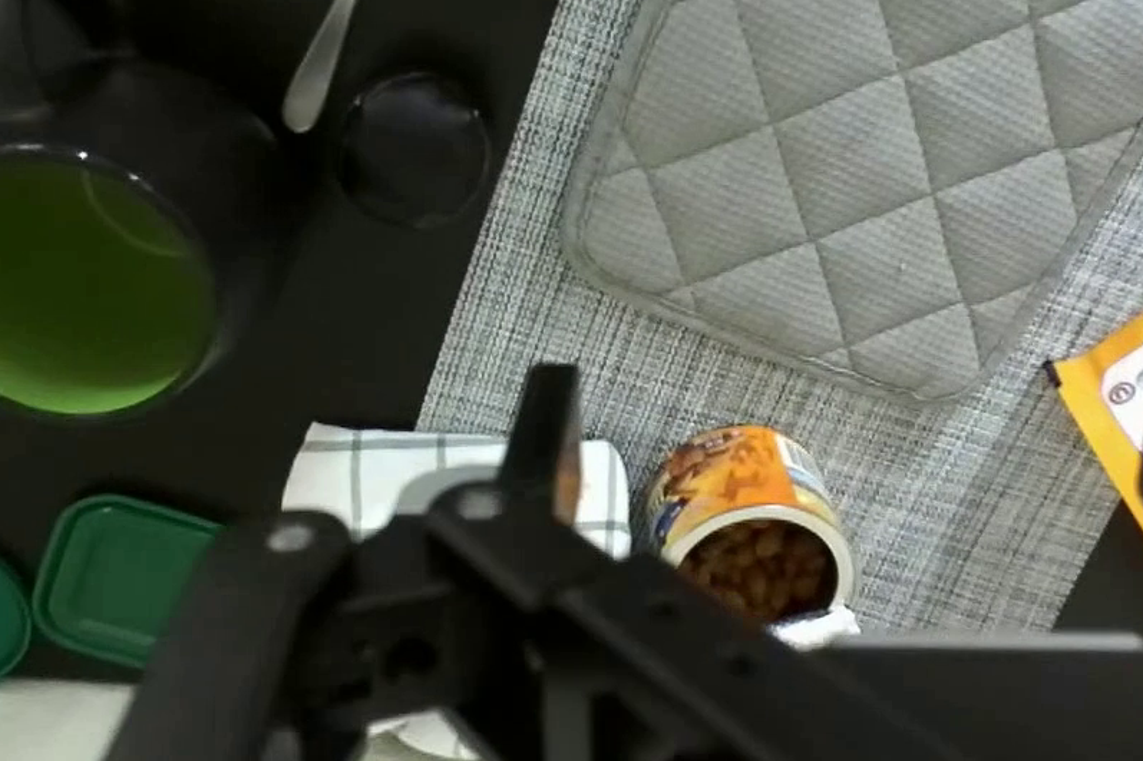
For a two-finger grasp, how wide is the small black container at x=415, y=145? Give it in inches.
Roughly 2.1 in.
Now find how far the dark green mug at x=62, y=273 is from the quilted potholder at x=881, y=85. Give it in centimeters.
Roughly 29.9 cm.
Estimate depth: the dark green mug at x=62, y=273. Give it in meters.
Roughly 0.354 m.
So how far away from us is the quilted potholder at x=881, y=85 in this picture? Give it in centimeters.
Roughly 40.2 cm.
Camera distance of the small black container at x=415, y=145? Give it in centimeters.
Roughly 36.2 cm.
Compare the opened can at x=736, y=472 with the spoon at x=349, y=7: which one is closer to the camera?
The spoon.
